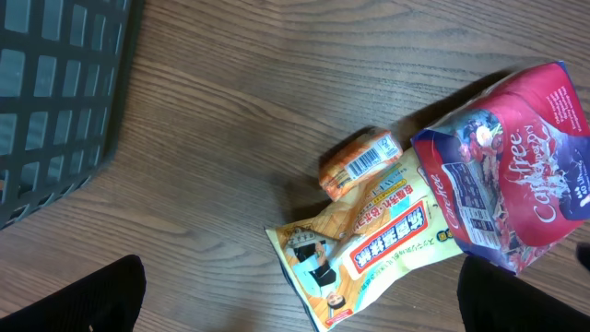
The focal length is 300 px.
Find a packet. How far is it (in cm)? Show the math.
Position in the image: (502, 151)
Edges: (483, 92), (551, 245)
Apparent span = sqrt((551 - 483)**2 + (245 - 92)**2) = 167 px
Physical span ~ 12.9 cm
Depth = focal length * physical span / apparent span = 300 * 12.9 / 167 = 23.2 cm
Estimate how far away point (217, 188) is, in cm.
32.2
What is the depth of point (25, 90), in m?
0.17
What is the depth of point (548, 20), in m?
0.27
